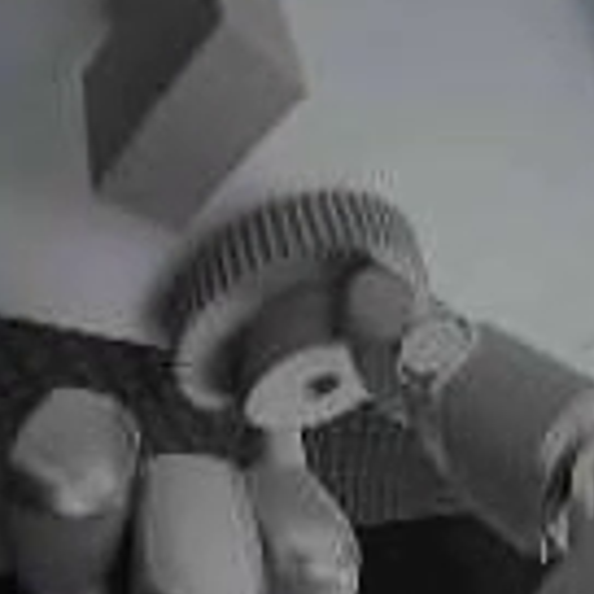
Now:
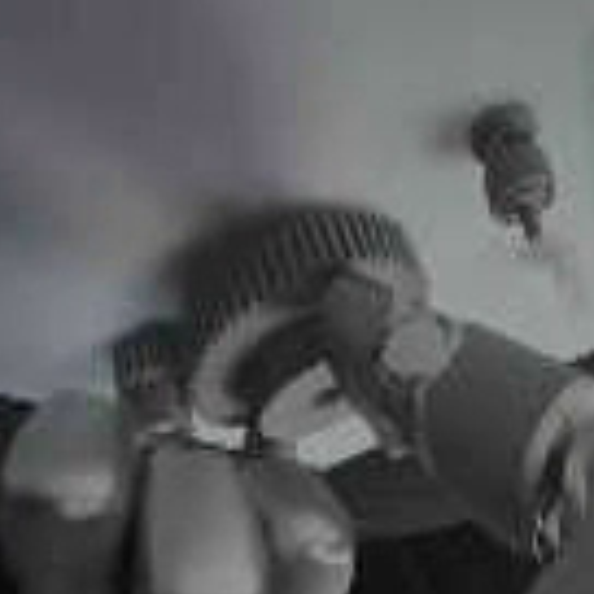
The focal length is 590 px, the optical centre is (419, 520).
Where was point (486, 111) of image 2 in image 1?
out of view
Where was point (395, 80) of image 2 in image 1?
out of view
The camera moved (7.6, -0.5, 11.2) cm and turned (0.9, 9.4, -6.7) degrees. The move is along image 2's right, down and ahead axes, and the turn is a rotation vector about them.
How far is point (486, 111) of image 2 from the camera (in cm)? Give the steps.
In image 1: out of view, so can't triangulate
Estimated depth: about 10.2 cm
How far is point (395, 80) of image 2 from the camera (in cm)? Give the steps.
In image 1: out of view, so can't triangulate
Estimated depth: about 9.0 cm
